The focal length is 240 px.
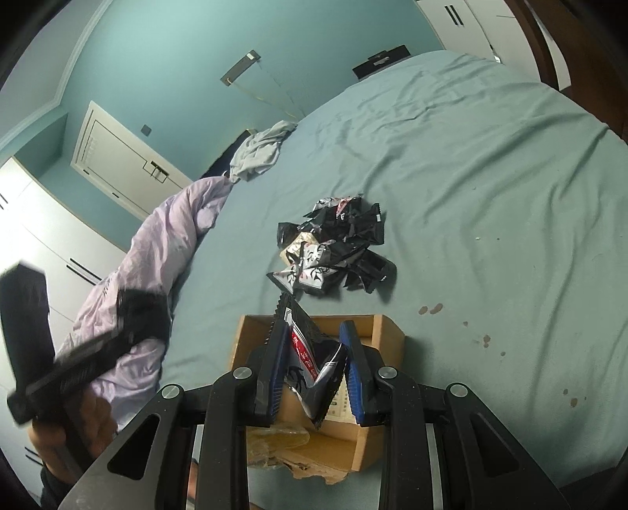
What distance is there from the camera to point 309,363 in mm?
102

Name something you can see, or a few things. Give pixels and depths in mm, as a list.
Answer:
- black packet [314, 365]: 102 mm
- cardboard box [387, 334]: 186 mm

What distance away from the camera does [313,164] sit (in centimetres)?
55.4

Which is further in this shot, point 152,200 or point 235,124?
point 152,200

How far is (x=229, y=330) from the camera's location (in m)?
0.420

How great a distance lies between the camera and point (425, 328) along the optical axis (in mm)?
220

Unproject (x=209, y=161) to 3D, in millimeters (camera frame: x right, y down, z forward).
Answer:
(-910, -921, 1836)

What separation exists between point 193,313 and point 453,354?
57.7 cm

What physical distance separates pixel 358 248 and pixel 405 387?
227 millimetres

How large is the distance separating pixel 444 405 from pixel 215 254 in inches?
26.80

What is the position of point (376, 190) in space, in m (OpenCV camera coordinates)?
(0.099, -0.120, 0.361)

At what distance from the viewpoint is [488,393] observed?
5.84 inches

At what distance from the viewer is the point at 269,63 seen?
1.221 m

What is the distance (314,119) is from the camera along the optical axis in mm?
765

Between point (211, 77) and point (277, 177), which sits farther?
point (211, 77)

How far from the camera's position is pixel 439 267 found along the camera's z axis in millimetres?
240

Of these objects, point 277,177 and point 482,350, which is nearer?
point 482,350

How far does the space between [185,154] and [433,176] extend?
213.6cm
